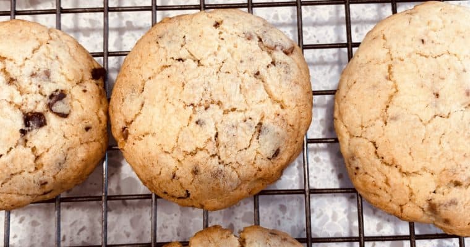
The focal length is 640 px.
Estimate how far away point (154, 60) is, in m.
0.236
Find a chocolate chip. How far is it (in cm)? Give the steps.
Location: (59, 104)
Edges: (54, 91), (64, 117)
Size in pixels = √((64 - 54)² + (117 - 91)²) = 28 px
Actual size ≈ 1.0 cm
Depth = focal length · actual size / size in pixels = 640 · 1.0 / 28 = 22.9 cm
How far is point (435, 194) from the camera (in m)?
0.229
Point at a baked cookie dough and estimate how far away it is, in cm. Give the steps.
Location: (211, 107)
Edges: (135, 170), (291, 41)
Size in pixels = √((291 - 135)² + (170 - 41)²) = 202 px
Actual size ≈ 7.4 cm
Depth = focal length · actual size / size in pixels = 640 · 7.4 / 202 = 23.4 cm
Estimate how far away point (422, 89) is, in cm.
22.9
